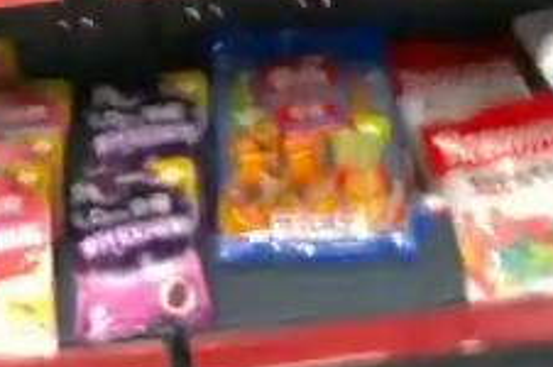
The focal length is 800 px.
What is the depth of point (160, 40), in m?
0.722
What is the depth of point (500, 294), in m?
0.632
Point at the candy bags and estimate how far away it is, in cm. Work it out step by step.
Pixel: (302, 150)
Edge pixels: (216, 148), (405, 144)
Size in pixels = sqrt((405 - 216)^2 + (148 - 144)^2) = 189 px
True size ≈ 15.6 cm
Distance from the camera = focal length * true size / size in pixels = 800 * 15.6 / 189 = 66.0 cm
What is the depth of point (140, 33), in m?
0.716
